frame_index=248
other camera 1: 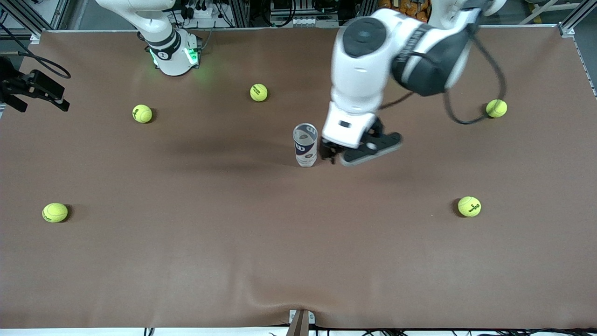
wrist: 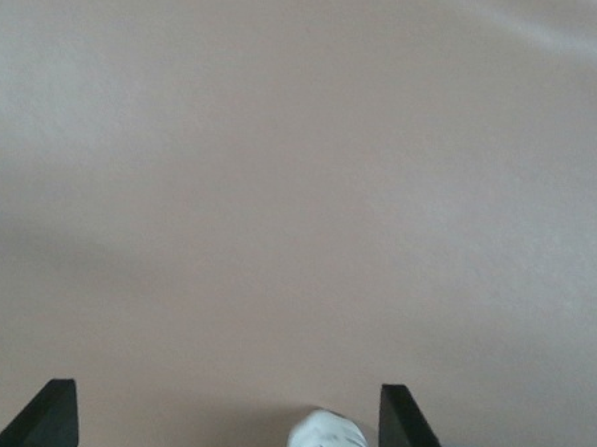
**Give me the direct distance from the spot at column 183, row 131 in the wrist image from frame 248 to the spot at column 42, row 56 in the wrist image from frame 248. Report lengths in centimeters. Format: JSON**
{"estimate_cm": 16}

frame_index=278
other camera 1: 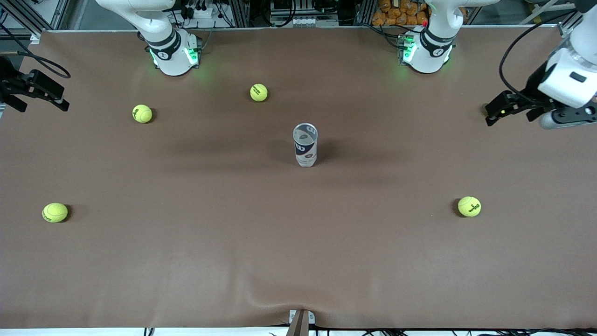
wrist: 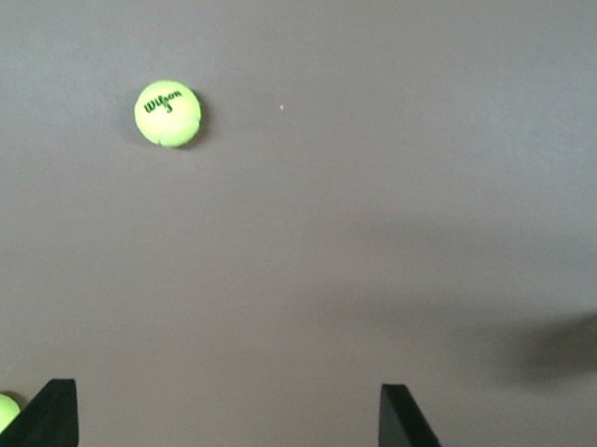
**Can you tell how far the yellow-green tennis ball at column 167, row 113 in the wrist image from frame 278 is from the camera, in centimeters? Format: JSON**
{"estimate_cm": 51}

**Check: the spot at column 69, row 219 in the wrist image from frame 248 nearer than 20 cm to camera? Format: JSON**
{"estimate": false}

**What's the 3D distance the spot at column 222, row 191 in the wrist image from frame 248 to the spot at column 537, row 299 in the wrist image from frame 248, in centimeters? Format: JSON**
{"estimate_cm": 32}

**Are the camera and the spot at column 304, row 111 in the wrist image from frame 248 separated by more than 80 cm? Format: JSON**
{"estimate": false}

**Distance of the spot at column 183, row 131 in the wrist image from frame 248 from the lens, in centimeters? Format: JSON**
{"estimate_cm": 49}

